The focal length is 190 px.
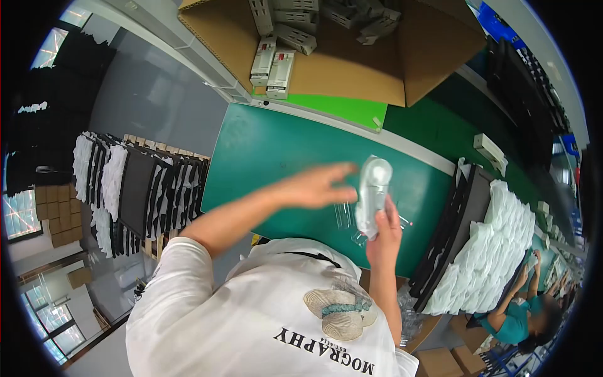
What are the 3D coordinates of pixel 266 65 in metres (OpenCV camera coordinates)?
(-0.089, -0.321, 0.403)

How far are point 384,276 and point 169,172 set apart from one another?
1017mm

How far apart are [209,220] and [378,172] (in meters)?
0.271

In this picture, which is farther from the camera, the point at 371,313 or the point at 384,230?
the point at 384,230

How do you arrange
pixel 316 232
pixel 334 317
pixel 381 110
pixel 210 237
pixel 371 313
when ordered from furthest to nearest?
pixel 316 232 → pixel 381 110 → pixel 210 237 → pixel 371 313 → pixel 334 317

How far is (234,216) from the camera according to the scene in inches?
10.97

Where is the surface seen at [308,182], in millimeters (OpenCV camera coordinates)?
(11, -16, 290)

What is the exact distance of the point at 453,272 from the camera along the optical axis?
0.344m

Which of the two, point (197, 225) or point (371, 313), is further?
point (197, 225)

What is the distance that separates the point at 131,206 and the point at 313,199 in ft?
3.220

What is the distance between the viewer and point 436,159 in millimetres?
469

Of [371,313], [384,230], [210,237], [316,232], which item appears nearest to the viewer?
[371,313]

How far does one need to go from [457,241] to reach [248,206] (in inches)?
19.47

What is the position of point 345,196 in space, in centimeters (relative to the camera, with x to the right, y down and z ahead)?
(6.4, 0.6, 27.6)

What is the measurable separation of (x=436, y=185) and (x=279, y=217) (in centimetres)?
48.1

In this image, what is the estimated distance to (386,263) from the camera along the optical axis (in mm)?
298

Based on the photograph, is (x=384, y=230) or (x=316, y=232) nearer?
(x=384, y=230)

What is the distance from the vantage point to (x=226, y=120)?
508 millimetres

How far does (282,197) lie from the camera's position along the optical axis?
287 mm

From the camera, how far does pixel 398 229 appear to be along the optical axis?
301 mm

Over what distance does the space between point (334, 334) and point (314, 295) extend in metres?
0.057

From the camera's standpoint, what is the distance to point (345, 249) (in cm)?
50.4

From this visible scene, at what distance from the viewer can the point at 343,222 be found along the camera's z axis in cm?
49.5
